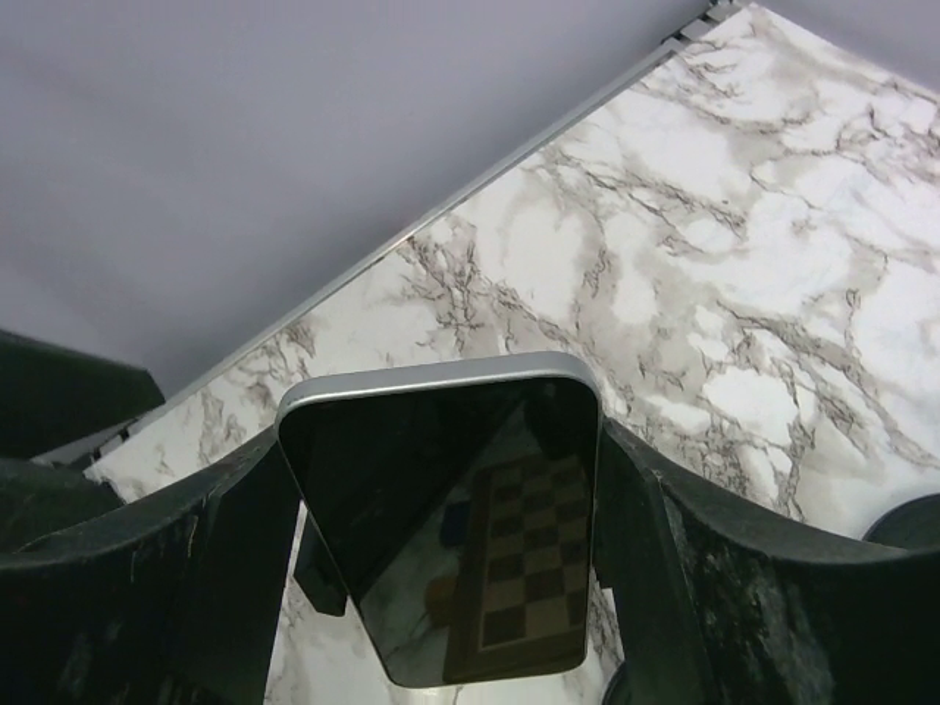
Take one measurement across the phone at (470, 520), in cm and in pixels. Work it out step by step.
Physical size: about 6.9 cm
Opposite edges: (317, 538), (592, 507)
Size in the image = sqrt((592 - 317)^2 + (538 - 507)^2) = 277 px
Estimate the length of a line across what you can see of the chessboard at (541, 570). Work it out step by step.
Physical size: about 3.4 cm
Opposite edges: (461, 567), (587, 573)
Size in the image = sqrt((587 - 461)^2 + (573 - 567)^2) = 126 px
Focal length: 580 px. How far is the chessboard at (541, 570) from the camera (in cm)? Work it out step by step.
Depth = focal length * physical size / size in the image = 580 * 3.4 / 126 = 15.7 cm
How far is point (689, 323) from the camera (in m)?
0.386
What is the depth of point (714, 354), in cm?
37.3
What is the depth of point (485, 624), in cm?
17.1
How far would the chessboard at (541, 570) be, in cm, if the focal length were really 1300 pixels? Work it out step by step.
Depth = focal length * physical size / size in the image = 1300 * 3.4 / 126 = 35.1 cm
